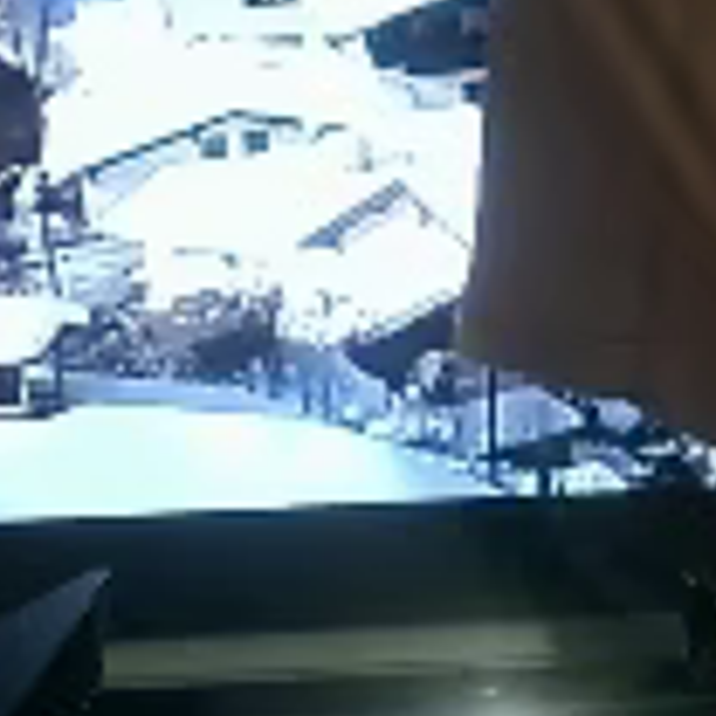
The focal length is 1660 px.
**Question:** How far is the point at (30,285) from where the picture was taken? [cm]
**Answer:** 39.3

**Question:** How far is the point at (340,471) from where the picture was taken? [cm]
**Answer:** 40.0

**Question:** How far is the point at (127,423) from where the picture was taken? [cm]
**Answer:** 39.9

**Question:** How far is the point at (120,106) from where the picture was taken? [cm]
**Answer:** 38.3

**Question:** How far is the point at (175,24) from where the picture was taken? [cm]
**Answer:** 37.8

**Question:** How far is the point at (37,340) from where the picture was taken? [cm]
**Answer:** 39.5

